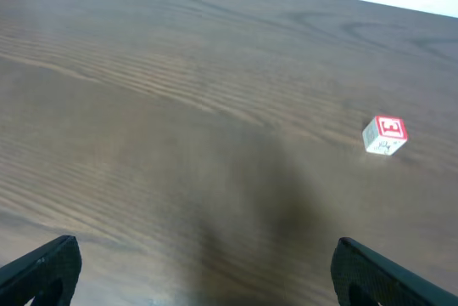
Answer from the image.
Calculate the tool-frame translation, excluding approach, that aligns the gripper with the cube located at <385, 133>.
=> right: 7.8 in / down: 1.5 in
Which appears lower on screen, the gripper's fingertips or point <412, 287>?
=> point <412, 287>
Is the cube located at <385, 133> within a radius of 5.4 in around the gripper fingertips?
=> no
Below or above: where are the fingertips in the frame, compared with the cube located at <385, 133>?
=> below
